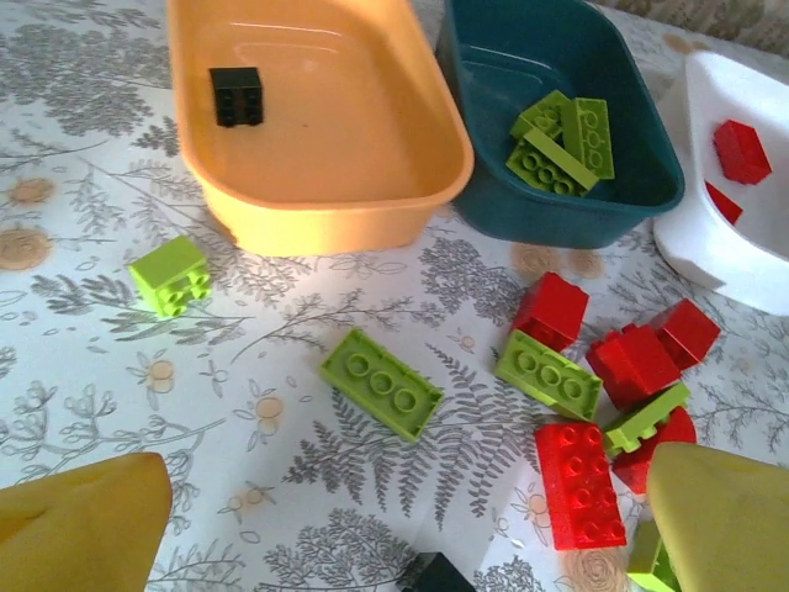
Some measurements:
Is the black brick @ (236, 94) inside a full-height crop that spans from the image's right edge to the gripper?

no

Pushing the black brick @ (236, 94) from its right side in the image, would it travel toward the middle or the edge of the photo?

the edge

